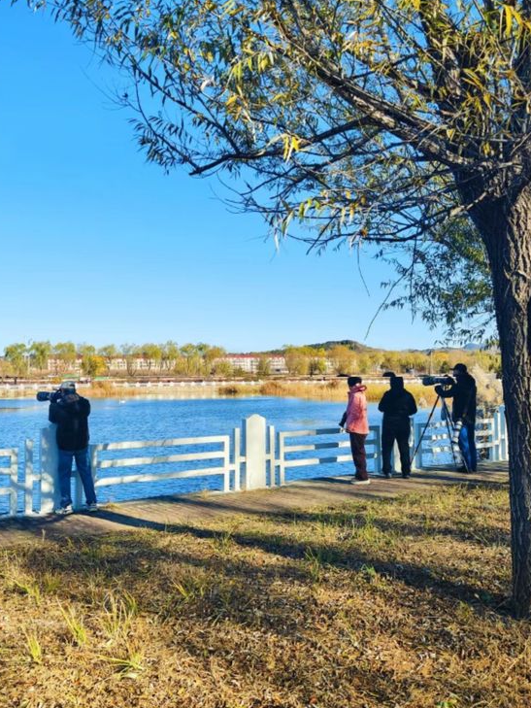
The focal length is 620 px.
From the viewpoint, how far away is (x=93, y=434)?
86.3 ft

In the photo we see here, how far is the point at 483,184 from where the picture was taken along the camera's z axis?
14.9 feet

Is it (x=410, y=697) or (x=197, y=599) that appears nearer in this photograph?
(x=410, y=697)

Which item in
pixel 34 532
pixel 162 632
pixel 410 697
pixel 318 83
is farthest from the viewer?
pixel 34 532

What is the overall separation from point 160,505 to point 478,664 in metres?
5.76

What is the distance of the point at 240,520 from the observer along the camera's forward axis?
7710 millimetres

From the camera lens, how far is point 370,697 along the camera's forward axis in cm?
335

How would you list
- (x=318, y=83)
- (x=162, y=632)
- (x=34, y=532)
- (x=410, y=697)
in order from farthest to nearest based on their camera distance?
1. (x=34, y=532)
2. (x=318, y=83)
3. (x=162, y=632)
4. (x=410, y=697)

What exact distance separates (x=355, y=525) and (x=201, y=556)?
2.16 meters

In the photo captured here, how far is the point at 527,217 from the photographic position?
450 cm

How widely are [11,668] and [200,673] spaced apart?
1099mm

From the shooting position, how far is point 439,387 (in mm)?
11228

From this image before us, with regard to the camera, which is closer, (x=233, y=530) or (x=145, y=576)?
(x=145, y=576)

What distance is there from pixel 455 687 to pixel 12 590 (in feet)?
11.1

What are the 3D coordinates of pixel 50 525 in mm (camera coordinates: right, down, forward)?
(-2564, 2055, 7319)

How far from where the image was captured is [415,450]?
40.1 feet

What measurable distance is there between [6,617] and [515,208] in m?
4.61

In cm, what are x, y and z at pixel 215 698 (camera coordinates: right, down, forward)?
(-27, 187, 331)

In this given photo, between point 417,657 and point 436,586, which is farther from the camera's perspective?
point 436,586

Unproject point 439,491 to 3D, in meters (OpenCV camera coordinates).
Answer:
(2.71, 2.16, 9.74)

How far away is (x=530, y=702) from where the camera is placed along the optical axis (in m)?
3.37

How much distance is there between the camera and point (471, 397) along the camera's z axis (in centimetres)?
1120

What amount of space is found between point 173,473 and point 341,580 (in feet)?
15.6
